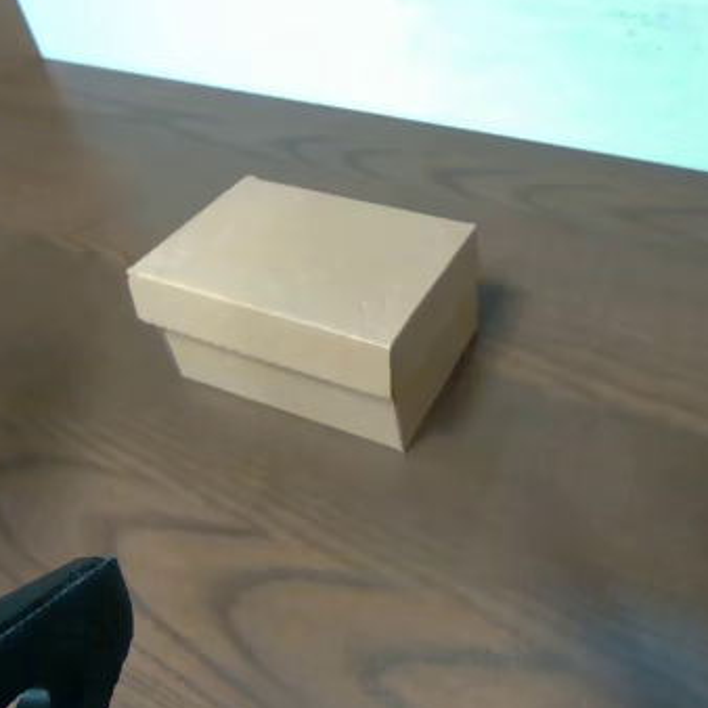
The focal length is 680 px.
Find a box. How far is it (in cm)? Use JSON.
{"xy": [306, 290], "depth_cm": 42.6}
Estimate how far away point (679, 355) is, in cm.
51.4
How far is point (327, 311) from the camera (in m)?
0.41
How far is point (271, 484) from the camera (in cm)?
44.8
